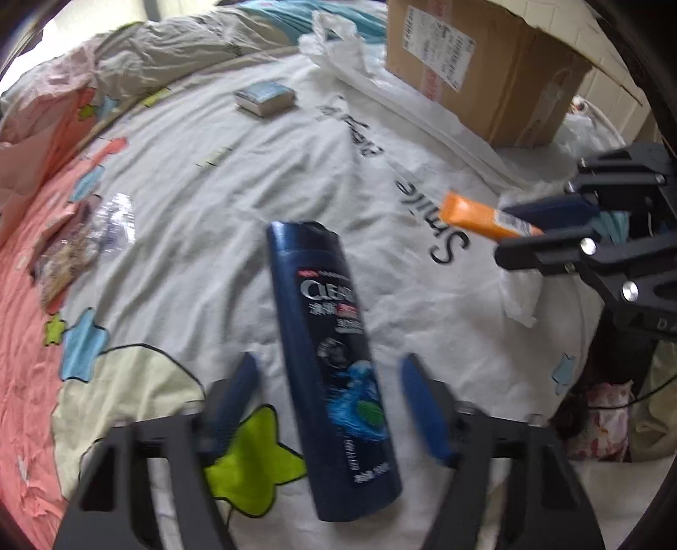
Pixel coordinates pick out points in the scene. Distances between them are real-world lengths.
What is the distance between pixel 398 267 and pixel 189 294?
0.396 feet

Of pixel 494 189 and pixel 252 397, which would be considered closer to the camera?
pixel 252 397

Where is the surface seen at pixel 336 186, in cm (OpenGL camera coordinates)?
(0.5, 6.9, -16.3)

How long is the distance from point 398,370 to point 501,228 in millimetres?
84

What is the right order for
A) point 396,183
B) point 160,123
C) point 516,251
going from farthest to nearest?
point 160,123, point 396,183, point 516,251

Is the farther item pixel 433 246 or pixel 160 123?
pixel 160 123

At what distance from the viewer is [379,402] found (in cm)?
9.7

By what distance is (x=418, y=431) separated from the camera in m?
0.108

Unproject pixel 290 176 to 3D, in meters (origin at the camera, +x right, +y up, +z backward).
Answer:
(-0.027, 0.079, -0.169)

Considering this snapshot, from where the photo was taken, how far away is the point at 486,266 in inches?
5.73

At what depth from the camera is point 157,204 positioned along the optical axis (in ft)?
0.547

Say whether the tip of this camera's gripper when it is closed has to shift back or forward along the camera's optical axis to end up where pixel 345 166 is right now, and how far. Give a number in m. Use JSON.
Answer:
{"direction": "forward", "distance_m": 0.039}

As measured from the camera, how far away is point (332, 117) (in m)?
0.204

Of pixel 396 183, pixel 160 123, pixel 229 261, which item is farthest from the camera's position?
pixel 160 123

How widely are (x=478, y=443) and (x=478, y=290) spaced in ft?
0.342

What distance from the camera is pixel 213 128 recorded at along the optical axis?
21.1 centimetres

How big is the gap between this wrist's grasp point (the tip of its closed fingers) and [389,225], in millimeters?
85

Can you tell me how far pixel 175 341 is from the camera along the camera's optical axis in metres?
0.125

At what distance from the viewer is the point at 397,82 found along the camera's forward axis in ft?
0.859

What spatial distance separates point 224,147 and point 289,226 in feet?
0.462

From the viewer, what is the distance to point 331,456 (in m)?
0.079

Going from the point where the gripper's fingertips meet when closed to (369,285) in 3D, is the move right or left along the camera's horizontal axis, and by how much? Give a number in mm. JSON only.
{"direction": "right", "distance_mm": 22}

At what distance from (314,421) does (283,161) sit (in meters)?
0.172

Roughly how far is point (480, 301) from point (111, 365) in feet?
0.760

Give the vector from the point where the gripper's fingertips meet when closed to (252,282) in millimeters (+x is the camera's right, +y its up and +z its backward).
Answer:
(-41, 39, -8)

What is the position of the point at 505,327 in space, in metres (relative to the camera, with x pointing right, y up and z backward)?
(0.104, -0.022, -0.127)
